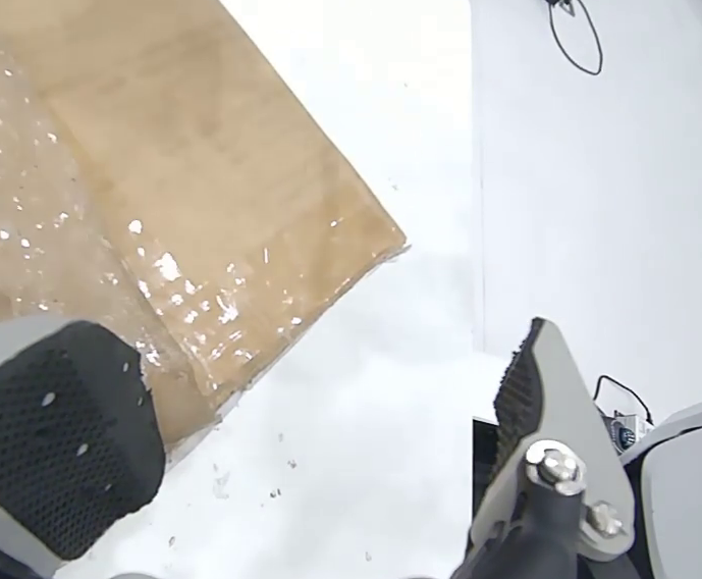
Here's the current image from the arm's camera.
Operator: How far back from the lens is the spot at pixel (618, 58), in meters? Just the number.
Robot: 2.70
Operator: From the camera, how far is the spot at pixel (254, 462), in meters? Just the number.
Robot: 0.29
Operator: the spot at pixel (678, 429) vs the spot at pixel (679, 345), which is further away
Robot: spot at pixel (679, 345)
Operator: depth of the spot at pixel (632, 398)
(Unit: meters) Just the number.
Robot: 1.77
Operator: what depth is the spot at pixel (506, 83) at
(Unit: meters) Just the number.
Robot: 2.02
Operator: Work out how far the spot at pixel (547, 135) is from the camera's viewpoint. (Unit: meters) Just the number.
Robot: 2.05
